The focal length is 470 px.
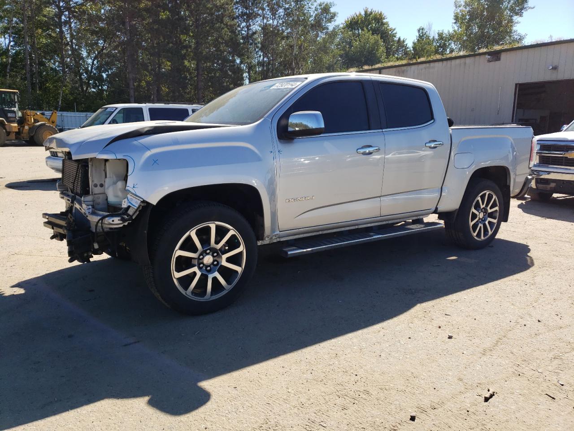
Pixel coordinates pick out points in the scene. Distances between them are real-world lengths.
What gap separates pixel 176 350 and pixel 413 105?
152 inches

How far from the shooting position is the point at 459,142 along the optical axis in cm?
581

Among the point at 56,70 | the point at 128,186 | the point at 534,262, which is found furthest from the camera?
the point at 56,70

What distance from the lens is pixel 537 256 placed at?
20.1 ft

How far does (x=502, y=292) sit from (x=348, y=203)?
1.80m

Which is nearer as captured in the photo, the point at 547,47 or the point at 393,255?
the point at 393,255

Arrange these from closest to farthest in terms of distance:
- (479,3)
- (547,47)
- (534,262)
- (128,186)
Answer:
1. (128,186)
2. (534,262)
3. (547,47)
4. (479,3)

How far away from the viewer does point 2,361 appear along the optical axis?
3365 mm

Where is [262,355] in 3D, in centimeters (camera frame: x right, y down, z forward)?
(-18, 103, 350)

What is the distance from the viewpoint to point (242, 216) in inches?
172

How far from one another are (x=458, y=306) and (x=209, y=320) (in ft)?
7.49

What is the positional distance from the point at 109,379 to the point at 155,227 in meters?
1.37

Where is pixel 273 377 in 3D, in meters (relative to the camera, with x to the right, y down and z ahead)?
(-0.09, 1.09, 3.20)

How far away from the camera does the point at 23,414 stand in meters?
2.75

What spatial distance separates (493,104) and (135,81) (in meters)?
33.9

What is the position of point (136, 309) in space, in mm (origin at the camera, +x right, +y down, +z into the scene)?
(-1379, 854, 4328)

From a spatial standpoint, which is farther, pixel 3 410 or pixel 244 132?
pixel 244 132

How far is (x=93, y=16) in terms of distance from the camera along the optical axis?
42.8 metres

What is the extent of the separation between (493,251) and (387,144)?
240 cm

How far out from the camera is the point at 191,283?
4066mm

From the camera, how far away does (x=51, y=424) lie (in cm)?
267

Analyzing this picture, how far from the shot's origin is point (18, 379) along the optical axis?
10.3 ft

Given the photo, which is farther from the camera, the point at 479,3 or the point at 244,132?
the point at 479,3
